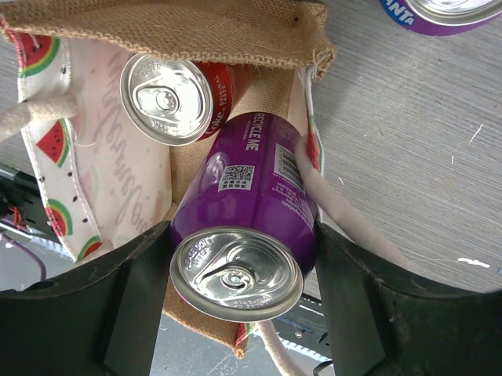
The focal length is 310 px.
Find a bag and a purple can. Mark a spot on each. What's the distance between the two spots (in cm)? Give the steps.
Bag: at (172, 27), depth: about 13.2 cm
Purple can: at (243, 180), depth: about 12.5 cm
Difference in the image plane: about 7.3 cm
Depth difference = 13.2 - 12.5 = 0.7 cm
Distance = sqrt(difference in the image plane^2 + depth difference^2) = sqrt(7.3^2 + 0.7^2) = 7.3 cm
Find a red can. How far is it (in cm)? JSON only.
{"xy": [166, 97], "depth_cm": 16.4}
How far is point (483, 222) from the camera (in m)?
0.293
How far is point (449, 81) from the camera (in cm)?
23.3
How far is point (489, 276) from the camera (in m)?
0.327
